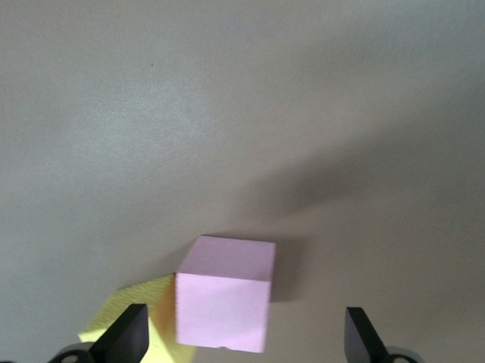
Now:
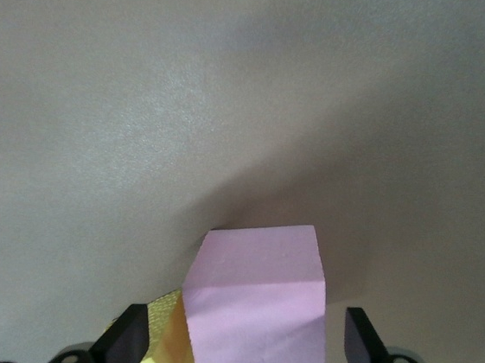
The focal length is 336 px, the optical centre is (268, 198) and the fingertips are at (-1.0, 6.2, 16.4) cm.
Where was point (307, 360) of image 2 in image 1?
[252, 334]
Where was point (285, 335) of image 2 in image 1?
[240, 315]
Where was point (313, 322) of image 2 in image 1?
[259, 308]
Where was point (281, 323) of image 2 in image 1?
[238, 306]
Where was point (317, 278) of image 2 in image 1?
[266, 280]
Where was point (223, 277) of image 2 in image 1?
[206, 270]
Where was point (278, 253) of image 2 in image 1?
[246, 259]
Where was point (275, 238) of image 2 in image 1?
[246, 248]
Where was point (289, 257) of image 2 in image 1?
[252, 263]
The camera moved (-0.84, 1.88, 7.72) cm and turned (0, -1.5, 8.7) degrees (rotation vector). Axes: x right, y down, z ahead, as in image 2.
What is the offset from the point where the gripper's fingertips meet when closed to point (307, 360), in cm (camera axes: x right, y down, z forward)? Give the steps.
Same point in image 1: (252, 334)
Lens distortion: small
Corrected for the turn = (252, 334) rotated by (0, 1.5, -8.7) degrees = (282, 334)
Disparity in y = 334 - 360 = -26 px
Pixels from centre = 334 - 198 = 136 px
Depth = (focal length × move down - pixels from centre × move ahead) / disparity = (336 × 1.88 - 136 × 7.72) / (-26) = (631.68 - 1049.92) / (-26) = -418.24 / (-26) = 16.1 cm
Right of the camera = (x - centre x) × depth / focal length = (307 - 268) × 16.1 / 336 = 1.9 cm
Down from the camera = (y - centre y) × depth / focal length = (360 - 198) × 16.1 / 336 = 7.8 cm
From the fingertips = (right, down, depth) - fingertips = (1.9, 7.8, 16.1) - (-1.0, 6.2, 16.4) = (2.9, 1.6, -0.3) cm
Between the fingers? maybe
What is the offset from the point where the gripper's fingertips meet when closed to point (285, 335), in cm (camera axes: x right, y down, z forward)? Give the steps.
Same point in image 1: (240, 315)
Lens distortion: small
Corrected for the turn = (240, 315) rotated by (0, 1.5, -8.7) degrees = (267, 317)
Disparity in x = 267 - 285 = -18 px
Pixels from centre = 267 - 268 = -1 px
Depth = (focal length × move right - pixels from centre × move ahead) / disparity = (336 × (-0.84) - (-1) × 7.72) / (-18) = (-282.24 - (-7.72)) / (-18) = -274.52 / (-18) = 15.3 cm
Right of the camera = (x - centre x) × depth / focal length = (285 - 268) × 15.3 / 336 = 0.8 cm
Down from the camera = (y - centre y) × depth / focal length = (335 - 198) × 15.3 / 336 = 6.2 cm
From the fingertips = (right, down, depth) - fingertips = (0.8, 6.2, 15.3) - (-1.0, 6.2, 16.4) = (1.8, 0.0, -1.1) cm
Between the fingers? yes
